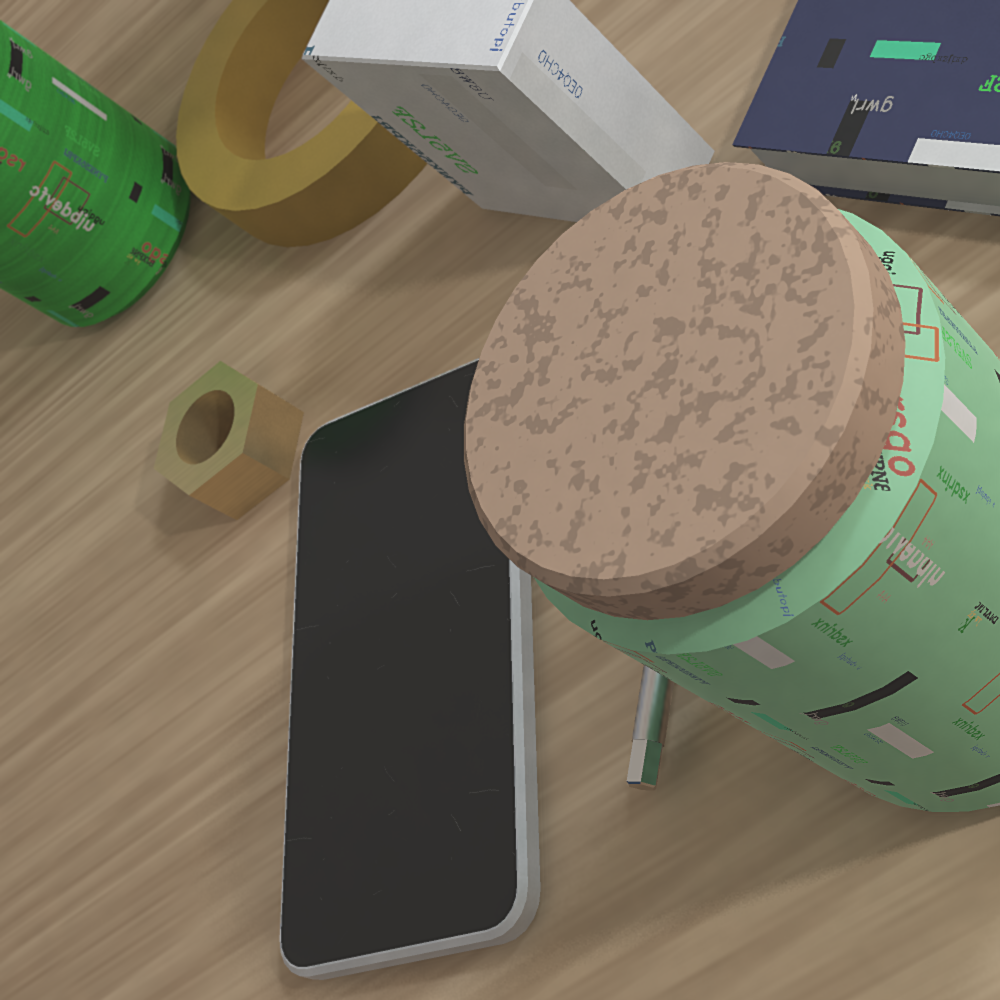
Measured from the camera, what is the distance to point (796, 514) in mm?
242

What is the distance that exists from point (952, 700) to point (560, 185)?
0.21 m

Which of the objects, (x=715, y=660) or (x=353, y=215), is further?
(x=353, y=215)

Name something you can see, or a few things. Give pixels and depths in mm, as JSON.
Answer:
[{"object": "jar", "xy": [760, 472], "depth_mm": 243}]

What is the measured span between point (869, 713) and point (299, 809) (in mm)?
197

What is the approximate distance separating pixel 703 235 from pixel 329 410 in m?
0.25

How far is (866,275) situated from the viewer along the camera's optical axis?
24.7 cm

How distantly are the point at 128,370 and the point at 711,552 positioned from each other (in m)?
0.37

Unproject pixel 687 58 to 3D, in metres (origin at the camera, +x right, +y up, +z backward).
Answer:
(0.052, 0.123, -0.472)

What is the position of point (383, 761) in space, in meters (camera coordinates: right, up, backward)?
(-0.029, -0.066, -0.429)

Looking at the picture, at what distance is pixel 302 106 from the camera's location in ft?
1.89

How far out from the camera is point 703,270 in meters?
0.26

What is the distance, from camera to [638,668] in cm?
40.3

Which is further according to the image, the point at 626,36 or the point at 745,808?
the point at 626,36

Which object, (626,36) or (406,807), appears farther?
(626,36)

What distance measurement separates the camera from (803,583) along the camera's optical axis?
0.828ft

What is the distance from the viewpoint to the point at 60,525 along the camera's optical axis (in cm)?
56.8

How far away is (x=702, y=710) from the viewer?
38.7 centimetres
